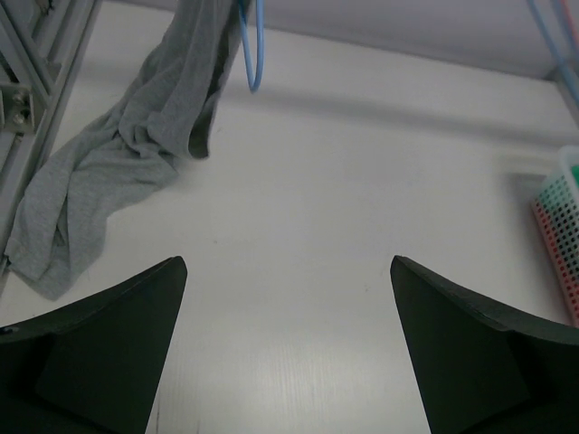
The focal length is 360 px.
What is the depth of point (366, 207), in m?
0.540
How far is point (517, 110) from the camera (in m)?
0.744
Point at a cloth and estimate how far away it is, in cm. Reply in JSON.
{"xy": [123, 157], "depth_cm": 43.6}
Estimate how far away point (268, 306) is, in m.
0.440
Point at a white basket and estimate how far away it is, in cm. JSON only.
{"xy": [555, 205], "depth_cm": 56.4}
